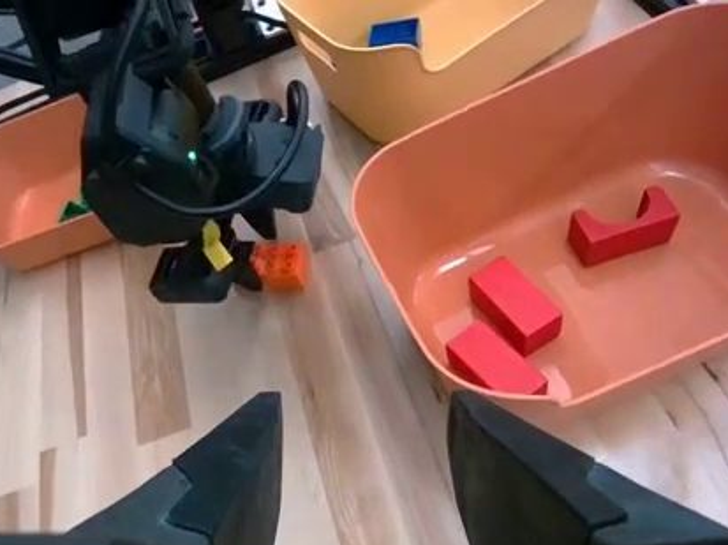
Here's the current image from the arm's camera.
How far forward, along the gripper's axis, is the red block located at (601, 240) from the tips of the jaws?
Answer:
About 28.4cm, forward only.
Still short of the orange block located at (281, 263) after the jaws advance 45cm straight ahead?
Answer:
No
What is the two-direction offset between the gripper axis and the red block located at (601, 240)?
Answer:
It's 19.1cm to the right and 2.7cm down.
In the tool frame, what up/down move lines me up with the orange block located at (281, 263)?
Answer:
Move 6.0cm down.
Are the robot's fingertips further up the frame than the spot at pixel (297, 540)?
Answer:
Yes.
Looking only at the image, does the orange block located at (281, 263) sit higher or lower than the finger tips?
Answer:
The orange block located at (281, 263) is higher in the image.
